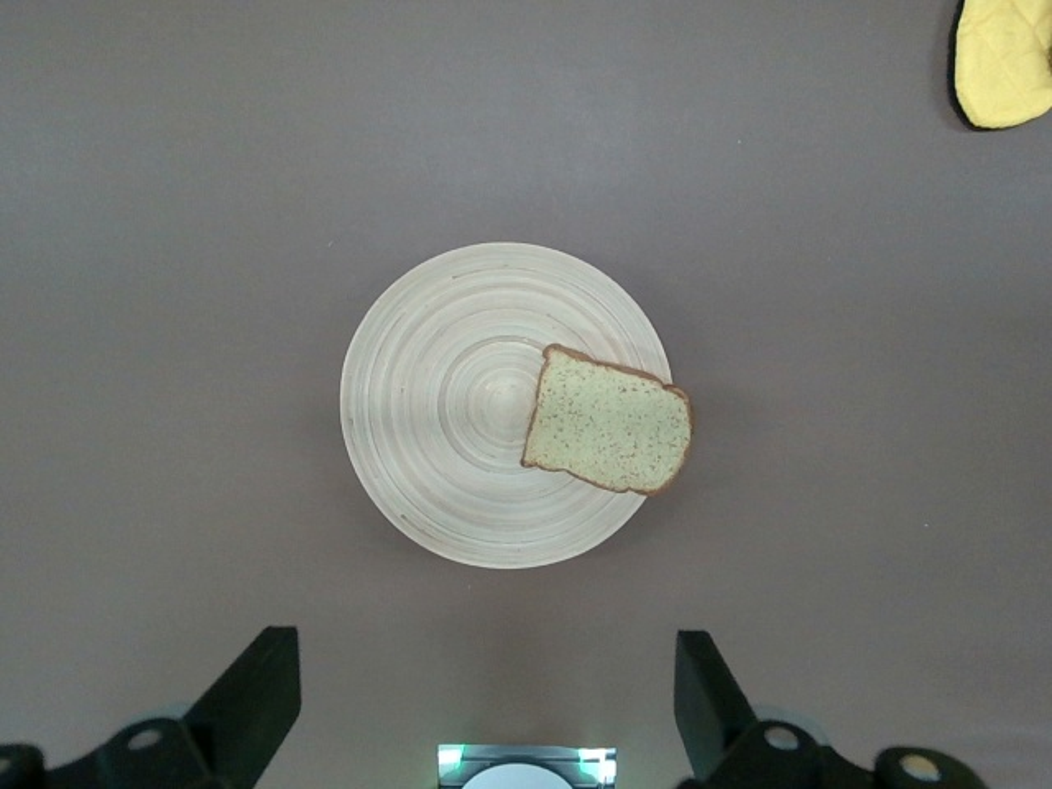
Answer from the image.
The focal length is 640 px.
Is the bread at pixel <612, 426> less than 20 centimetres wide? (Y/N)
Y.
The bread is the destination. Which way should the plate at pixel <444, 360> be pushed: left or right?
Right.
